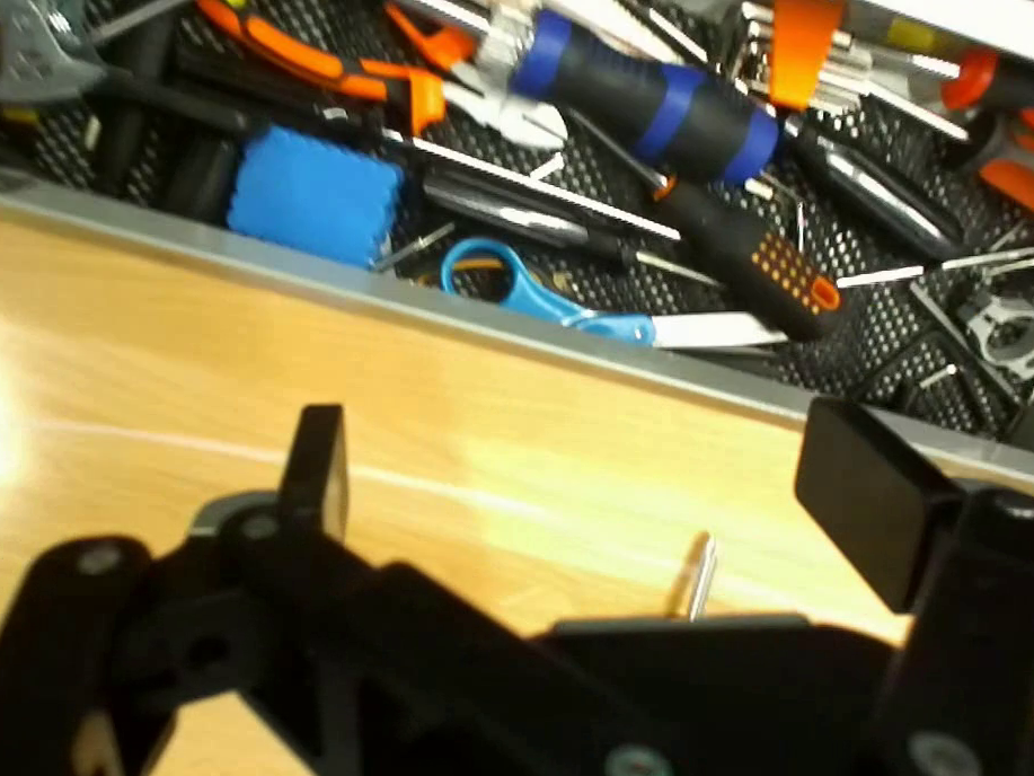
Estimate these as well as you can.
Q1. Given that the handle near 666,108 won't move, must the blue block near 316,193 go left or right to reach it?
A1. Right.

Q2. Is the blue block near 316,193 too wide for a 20 mm grip?
A2. Yep.

